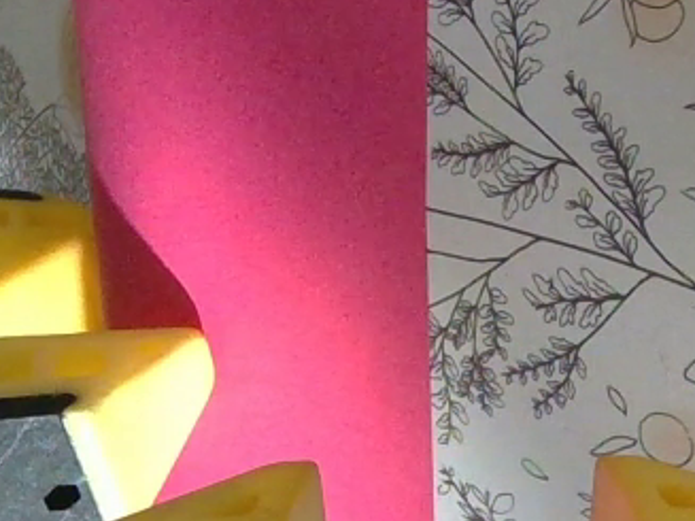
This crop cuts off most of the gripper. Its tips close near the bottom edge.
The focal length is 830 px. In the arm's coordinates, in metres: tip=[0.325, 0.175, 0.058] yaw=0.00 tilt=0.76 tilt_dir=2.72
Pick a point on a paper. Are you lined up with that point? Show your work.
Paper: pixel (251, 45)
Going straight down, the gripper lands at: (651, 378)
Gap right in the picture ≈ -0.080 m
Gap up in the picture ≈ 0.052 m
Picture right, in the arm's axes = (cos(yaw), sin(yaw)) = (cos(0.00), sin(0.00)) = (1.000, 0.000)
Picture up, in the arm's axes = (-sin(yaw), cos(yaw)) = (0.000, 1.000)
Move = gap right × picture right + gap up × picture up = -0.080 × (1.000, 0.000) + 0.052 × (0.000, 1.000) = (-0.080, 0.052) m
New position = tip + move = (0.325, 0.175) + (-0.080, 0.052) = (0.245, 0.227) m
Distance to move = √((-0.080)² + 0.052²) = 0.095 m
Lined up (within 0.02 m)? 0.095 ≥ 0.02, so no
